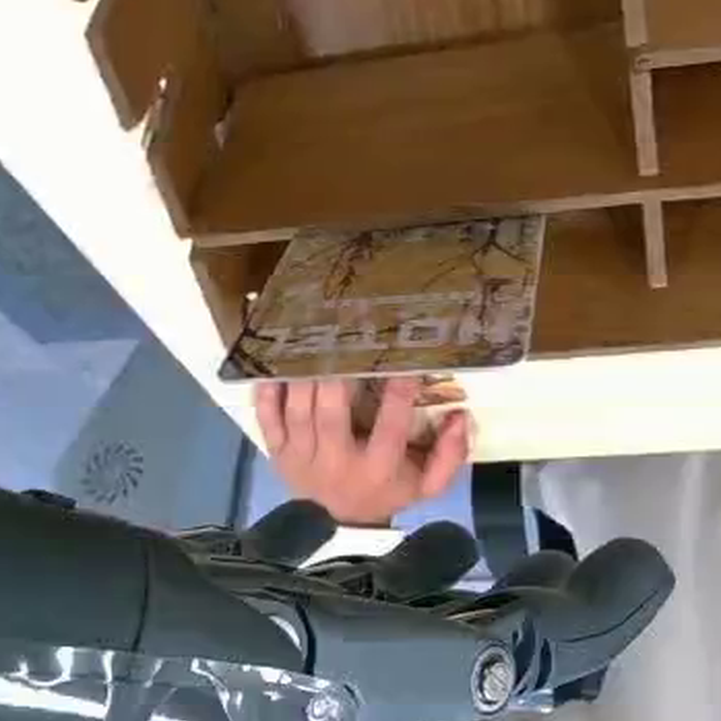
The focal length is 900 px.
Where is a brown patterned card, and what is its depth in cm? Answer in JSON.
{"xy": [385, 300], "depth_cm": 16.9}
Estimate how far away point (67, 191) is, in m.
0.374
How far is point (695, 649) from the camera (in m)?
0.672
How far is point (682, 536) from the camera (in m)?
0.726
